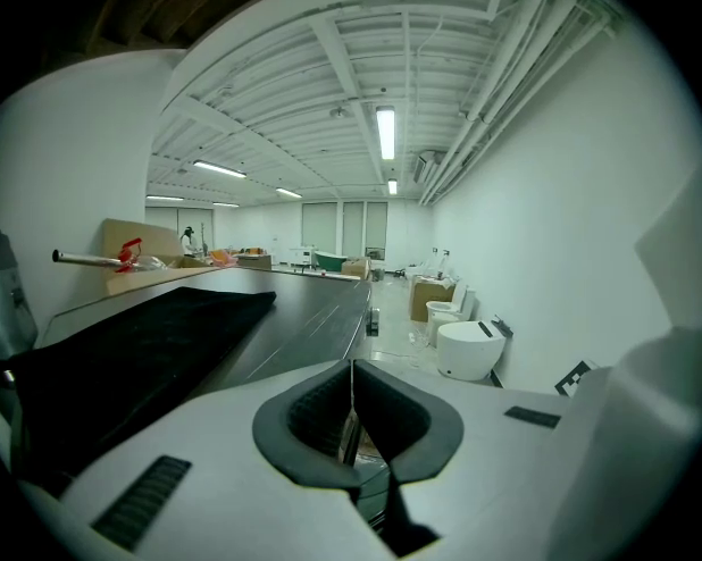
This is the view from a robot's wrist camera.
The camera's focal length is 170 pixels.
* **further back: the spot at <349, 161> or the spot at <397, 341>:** spot at <349, 161>
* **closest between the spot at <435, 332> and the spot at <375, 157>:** spot at <435, 332>
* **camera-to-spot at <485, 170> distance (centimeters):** 201
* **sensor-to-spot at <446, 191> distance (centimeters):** 403
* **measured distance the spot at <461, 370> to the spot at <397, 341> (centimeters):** 101
